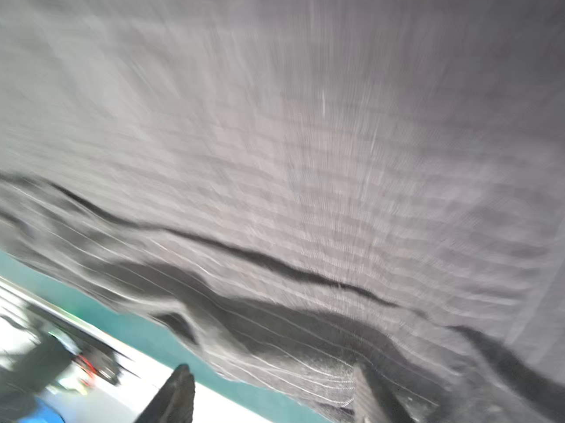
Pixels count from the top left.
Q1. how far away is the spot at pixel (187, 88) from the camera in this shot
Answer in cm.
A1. ~17.3 cm

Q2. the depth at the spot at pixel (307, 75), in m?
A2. ~0.150 m

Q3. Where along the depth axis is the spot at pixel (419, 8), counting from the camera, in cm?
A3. ~12.5 cm

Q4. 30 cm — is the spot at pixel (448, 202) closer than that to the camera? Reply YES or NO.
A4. YES

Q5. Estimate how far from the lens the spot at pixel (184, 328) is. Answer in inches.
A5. ~10.3 in

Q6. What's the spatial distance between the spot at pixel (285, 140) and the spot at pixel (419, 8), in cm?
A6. ~8.0 cm

